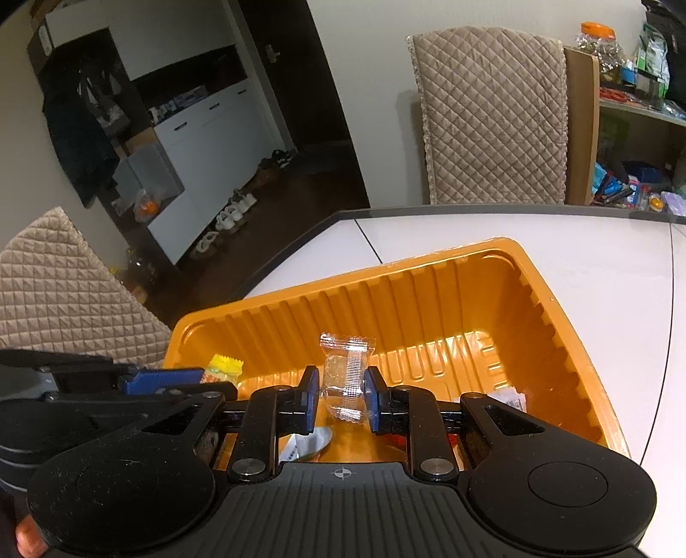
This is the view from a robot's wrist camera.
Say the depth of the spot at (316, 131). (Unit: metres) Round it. The depth is 2.68 metres.
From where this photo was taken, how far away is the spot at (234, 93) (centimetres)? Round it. It's about 213 centimetres away.
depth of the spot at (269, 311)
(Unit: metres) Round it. The spot at (269, 311) sits about 0.23 metres away.
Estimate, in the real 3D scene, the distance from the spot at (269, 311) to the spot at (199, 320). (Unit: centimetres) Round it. They're about 6 centimetres apart.
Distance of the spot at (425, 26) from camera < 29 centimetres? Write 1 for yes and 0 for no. 0
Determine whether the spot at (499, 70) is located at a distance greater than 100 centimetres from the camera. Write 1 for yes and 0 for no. 0
